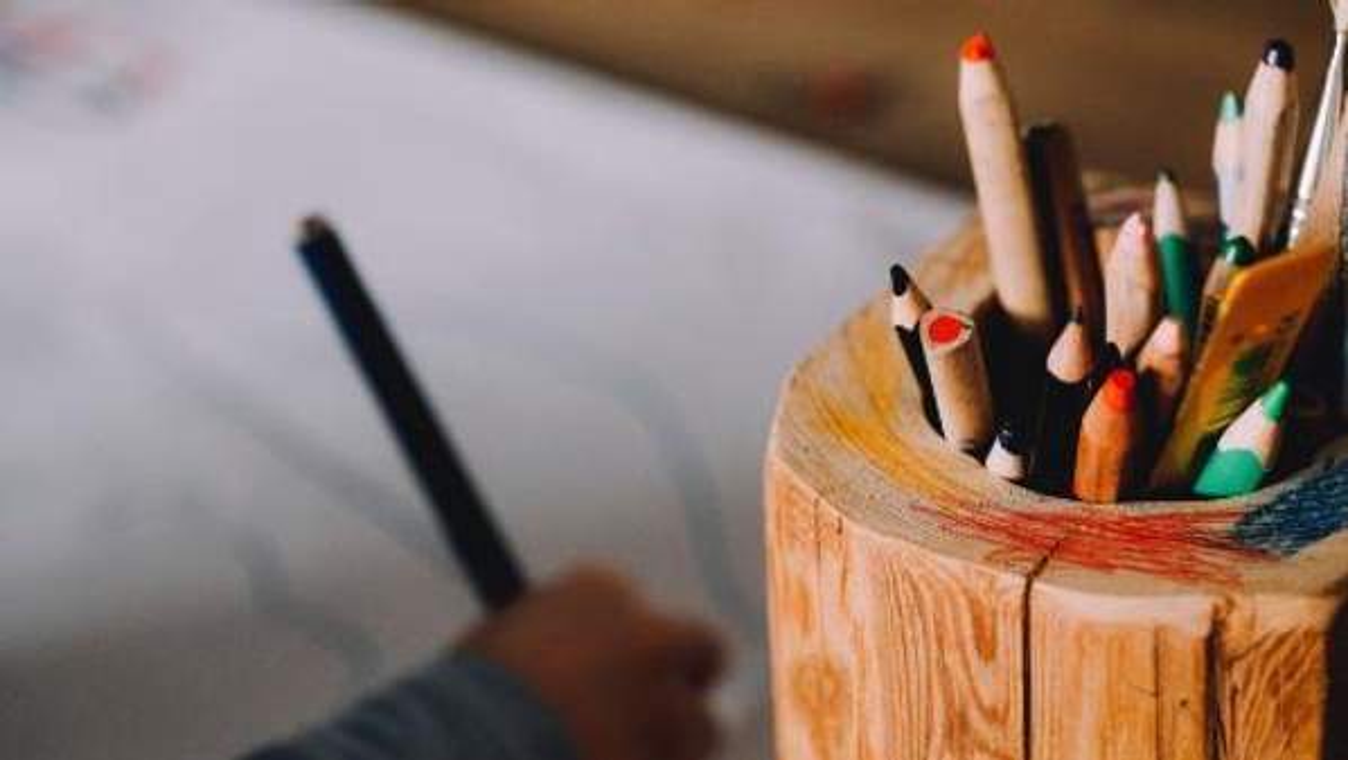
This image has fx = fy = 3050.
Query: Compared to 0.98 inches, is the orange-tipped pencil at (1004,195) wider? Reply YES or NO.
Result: NO
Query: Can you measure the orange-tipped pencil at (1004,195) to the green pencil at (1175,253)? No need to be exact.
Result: 2 inches
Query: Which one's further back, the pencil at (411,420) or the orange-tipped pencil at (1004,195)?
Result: The pencil
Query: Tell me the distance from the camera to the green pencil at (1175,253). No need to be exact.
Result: 28 inches
